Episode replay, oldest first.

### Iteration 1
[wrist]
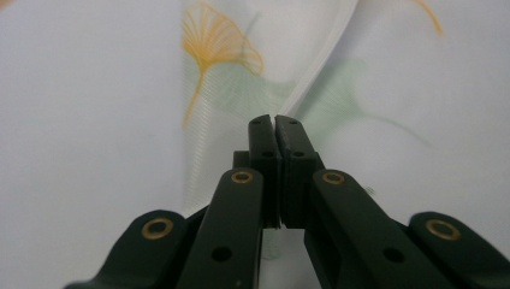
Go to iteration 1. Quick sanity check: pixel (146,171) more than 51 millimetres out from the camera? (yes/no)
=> Yes
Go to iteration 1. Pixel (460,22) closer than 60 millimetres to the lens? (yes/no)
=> No

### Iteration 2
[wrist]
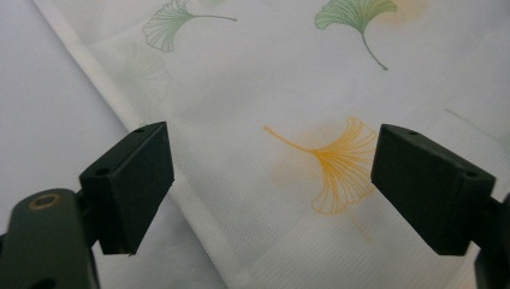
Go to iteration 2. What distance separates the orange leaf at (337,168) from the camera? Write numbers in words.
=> One hundred thirty-three millimetres
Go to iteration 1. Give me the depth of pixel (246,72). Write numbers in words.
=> One hundred twenty-six millimetres
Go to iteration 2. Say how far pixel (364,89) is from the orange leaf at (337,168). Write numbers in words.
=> Fifty-four millimetres
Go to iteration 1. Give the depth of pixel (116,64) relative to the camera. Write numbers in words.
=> One hundred fifty-one millimetres
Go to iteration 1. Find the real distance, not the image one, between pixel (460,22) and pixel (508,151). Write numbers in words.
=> Seventy millimetres
